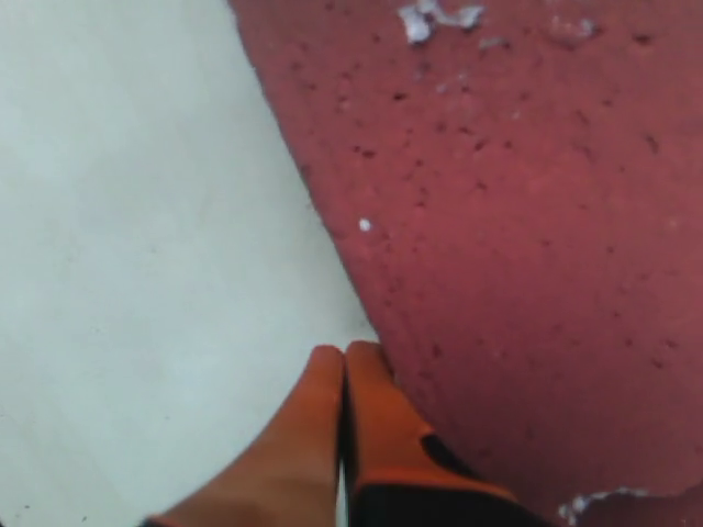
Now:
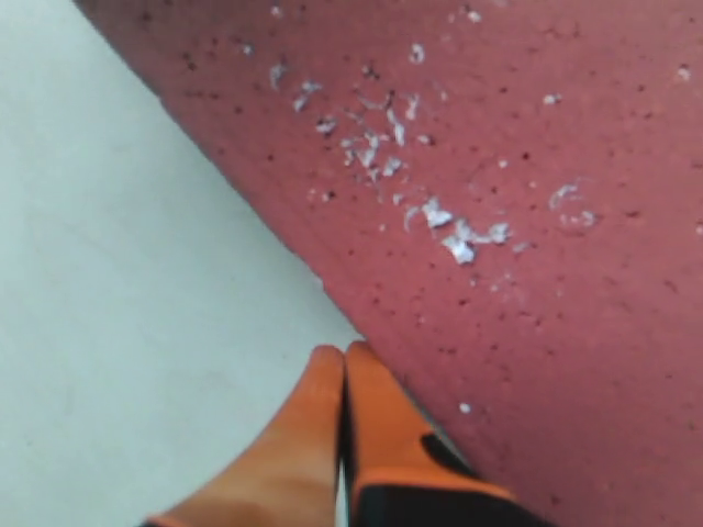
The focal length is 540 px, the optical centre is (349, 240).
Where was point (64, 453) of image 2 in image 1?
[193, 272]
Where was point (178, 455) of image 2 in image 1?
[313, 294]
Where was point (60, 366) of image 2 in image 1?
[201, 178]
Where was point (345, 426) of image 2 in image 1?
on the gripper
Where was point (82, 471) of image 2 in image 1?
[210, 293]
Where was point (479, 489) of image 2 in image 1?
on the gripper
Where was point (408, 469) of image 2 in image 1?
on the gripper
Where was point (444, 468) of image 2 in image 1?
on the gripper
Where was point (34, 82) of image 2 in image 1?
out of view
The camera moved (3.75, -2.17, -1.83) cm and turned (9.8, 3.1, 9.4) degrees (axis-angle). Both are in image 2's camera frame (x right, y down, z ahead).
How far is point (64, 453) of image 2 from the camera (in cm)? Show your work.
In image 1: (193, 272)
Lens distortion: small
With the camera's turn undone = (193, 272) rotated by (-9.8, -3.1, -9.4) degrees = (171, 397)
Shift in x = 171 - 64 = 107 px
Pixels from centre = 171 - 349 = -178 px
Depth = (focal length · move right - pixels from centre · move ahead) / shift = (540 · 3.75 - (-178) · (-1.83)) / 107 = (2025 - 325.74) / 107 = 1699.26 / 107 = 15.9 cm
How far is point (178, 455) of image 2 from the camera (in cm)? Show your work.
In image 1: (313, 294)
Lens distortion: small
With the camera's turn undone = (313, 294) rotated by (-9.8, -3.1, -9.4) degrees = (299, 398)
Shift in x = 299 - 178 = 121 px
Pixels from centre = 299 - 349 = -50 px
Depth = (focal length · move right - pixels from centre · move ahead) / shift = (540 · 3.75 - (-50) · (-1.83)) / 121 = (2025 - 91.5) / 121 = 1933.5 / 121 = 16.0 cm
